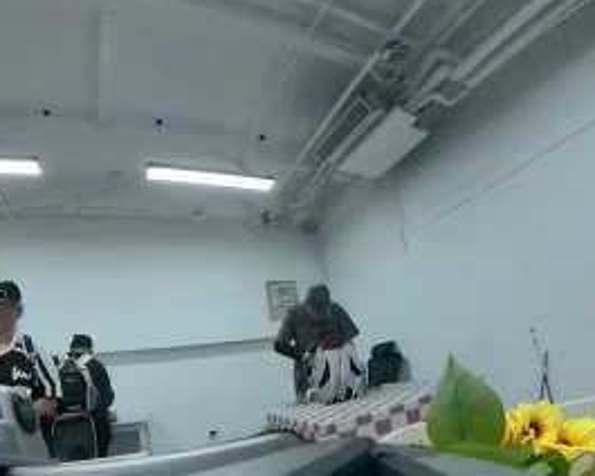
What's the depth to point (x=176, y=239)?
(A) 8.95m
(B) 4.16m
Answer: (B)
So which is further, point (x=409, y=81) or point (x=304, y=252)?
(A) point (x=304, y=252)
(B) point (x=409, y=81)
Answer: (A)
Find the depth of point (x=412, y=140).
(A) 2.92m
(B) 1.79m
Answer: (A)
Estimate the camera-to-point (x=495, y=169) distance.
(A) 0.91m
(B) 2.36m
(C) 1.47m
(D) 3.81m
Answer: (B)
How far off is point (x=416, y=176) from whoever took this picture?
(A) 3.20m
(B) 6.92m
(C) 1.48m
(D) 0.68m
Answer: (A)
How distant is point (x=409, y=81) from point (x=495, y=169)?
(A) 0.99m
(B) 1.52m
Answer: (A)
